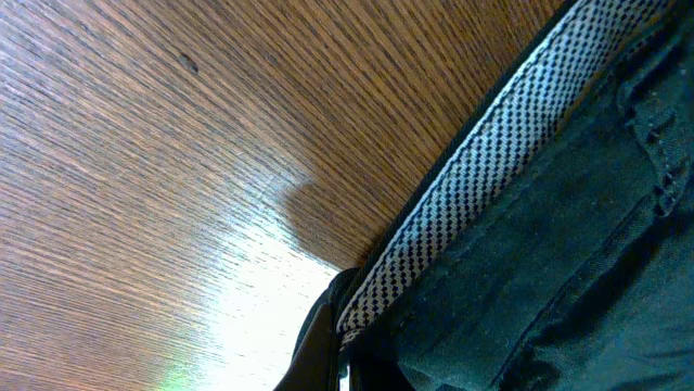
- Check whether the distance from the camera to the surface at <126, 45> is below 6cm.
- no
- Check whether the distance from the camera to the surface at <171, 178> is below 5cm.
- no
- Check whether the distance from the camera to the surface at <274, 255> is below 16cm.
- yes
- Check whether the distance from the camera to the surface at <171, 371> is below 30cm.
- yes
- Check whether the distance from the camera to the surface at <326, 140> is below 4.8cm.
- no
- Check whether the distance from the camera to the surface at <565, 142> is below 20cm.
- yes
